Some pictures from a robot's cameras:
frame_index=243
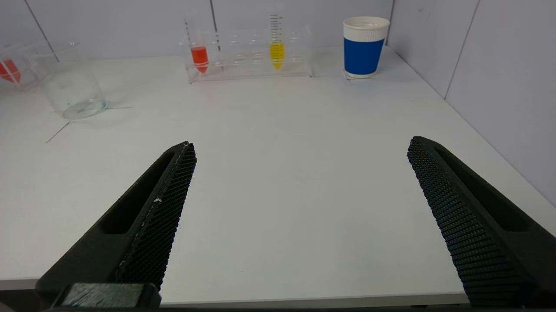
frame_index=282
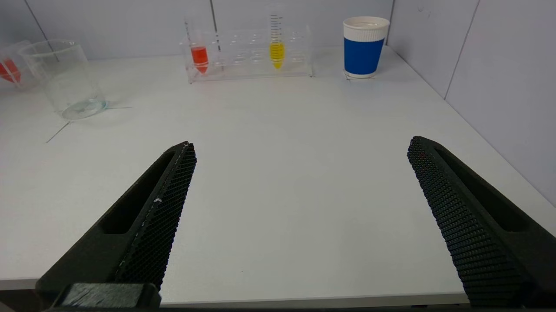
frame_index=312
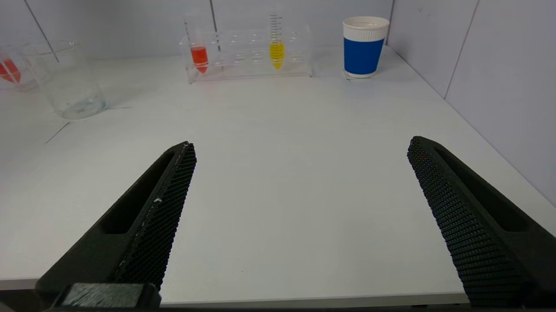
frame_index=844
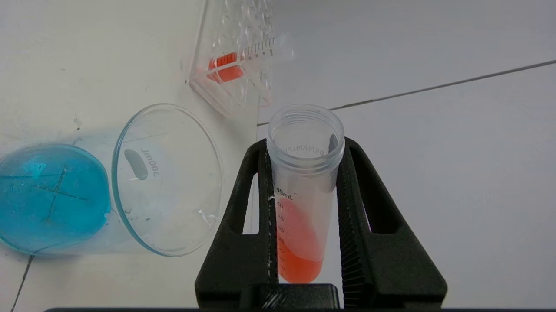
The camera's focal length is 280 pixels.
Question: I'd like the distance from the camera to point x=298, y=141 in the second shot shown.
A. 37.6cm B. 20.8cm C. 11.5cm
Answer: A

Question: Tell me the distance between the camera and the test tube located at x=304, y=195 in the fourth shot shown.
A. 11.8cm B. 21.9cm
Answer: A

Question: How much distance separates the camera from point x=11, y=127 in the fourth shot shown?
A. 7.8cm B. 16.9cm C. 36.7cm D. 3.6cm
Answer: B

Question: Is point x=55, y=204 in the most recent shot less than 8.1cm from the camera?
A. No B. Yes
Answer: A

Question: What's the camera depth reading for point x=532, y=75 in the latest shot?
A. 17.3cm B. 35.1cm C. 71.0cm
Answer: B

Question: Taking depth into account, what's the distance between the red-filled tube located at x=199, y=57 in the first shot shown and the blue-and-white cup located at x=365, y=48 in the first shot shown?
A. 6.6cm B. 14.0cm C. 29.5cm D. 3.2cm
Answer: C

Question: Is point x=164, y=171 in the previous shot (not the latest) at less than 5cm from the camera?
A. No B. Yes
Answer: A

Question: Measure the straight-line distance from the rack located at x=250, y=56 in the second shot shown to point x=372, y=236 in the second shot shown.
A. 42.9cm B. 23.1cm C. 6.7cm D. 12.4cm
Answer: A

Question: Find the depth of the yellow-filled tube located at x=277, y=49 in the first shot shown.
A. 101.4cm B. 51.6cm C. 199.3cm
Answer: B

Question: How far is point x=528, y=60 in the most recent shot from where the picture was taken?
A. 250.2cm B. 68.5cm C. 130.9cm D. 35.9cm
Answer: D

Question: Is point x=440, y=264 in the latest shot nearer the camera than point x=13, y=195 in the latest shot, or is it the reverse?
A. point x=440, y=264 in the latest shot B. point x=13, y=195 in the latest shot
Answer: B

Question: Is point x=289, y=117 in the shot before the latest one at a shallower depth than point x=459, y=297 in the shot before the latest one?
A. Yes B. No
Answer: B

